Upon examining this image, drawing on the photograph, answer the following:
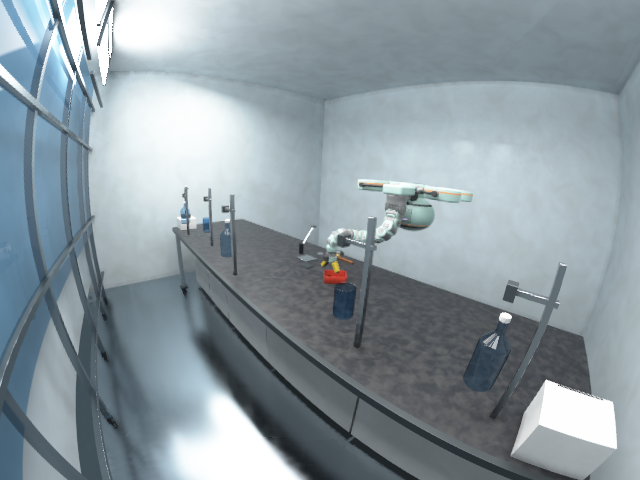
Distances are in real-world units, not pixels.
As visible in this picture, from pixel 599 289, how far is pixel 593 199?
1.17m

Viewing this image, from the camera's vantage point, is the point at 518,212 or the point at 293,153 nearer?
the point at 518,212

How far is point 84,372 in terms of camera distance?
3.261 ft

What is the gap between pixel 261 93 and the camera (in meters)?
3.96

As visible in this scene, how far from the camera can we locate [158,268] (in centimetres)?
346.4

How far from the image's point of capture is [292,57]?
2.80 metres

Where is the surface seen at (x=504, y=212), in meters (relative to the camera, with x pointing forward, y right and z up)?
(2.815, 2.512, 0.374)

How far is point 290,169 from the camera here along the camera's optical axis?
4799mm

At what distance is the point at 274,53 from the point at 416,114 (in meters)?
2.35

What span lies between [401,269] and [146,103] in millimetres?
4912

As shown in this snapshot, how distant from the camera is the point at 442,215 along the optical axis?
3.54 metres

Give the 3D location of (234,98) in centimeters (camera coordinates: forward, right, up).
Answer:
(365.8, -144.0, 238.2)

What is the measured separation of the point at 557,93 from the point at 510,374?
3531 millimetres

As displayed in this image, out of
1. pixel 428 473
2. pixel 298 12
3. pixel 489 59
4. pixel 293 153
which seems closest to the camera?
pixel 428 473

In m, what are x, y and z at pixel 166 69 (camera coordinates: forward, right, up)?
(2.671, -2.265, 2.516)

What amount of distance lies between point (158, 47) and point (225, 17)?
3.490 ft

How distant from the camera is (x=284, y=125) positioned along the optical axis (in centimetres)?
445.6

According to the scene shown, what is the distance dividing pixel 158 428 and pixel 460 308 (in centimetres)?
217.9

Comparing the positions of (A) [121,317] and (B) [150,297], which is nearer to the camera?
(A) [121,317]

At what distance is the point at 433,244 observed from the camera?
3723 mm

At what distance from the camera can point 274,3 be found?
155.9 cm

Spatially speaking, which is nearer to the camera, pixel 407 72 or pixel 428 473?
pixel 428 473

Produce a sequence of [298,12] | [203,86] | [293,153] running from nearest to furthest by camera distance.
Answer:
[298,12]
[203,86]
[293,153]
